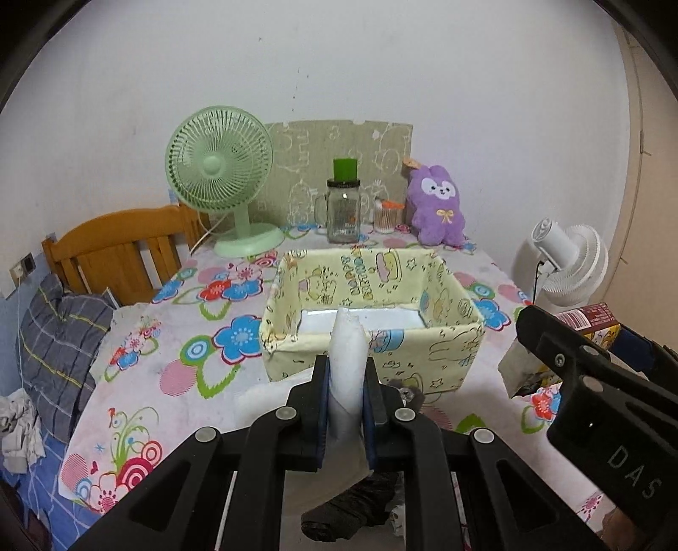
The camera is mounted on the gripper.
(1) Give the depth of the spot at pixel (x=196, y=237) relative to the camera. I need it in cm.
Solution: 63.8 cm
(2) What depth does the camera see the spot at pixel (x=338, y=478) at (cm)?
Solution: 9.2 cm
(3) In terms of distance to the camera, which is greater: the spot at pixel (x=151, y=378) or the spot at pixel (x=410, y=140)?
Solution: the spot at pixel (x=410, y=140)
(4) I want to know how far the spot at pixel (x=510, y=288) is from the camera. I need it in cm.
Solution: 42.8 cm
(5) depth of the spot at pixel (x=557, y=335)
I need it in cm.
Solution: 7.4 cm
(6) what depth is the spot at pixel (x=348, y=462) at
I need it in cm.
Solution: 9.2 cm
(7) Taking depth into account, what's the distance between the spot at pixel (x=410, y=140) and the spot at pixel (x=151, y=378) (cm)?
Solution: 73.2 cm
